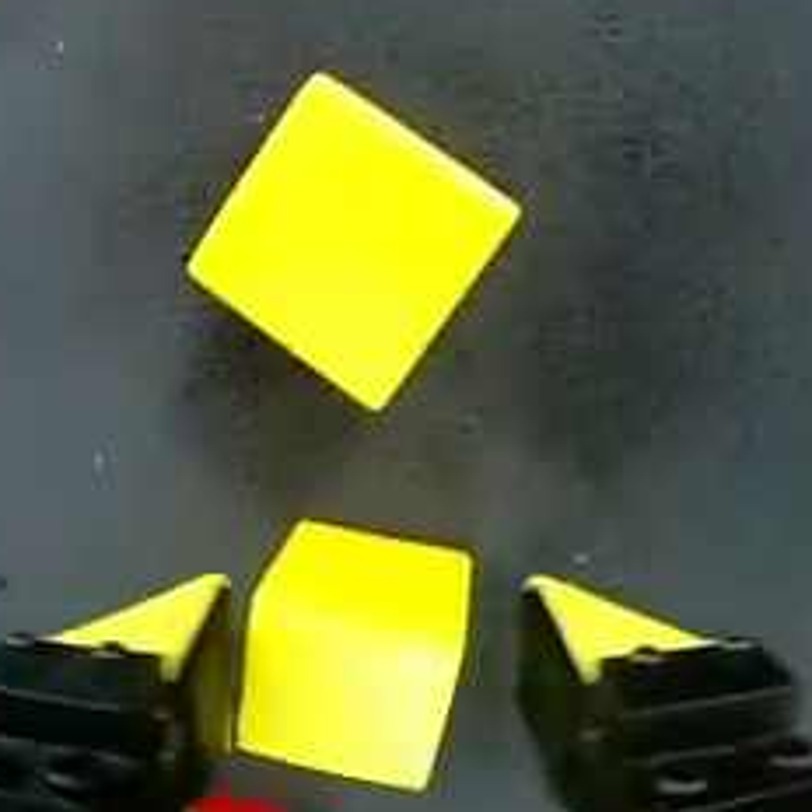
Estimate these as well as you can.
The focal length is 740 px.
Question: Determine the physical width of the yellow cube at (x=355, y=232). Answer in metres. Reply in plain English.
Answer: About 0.029 meters.

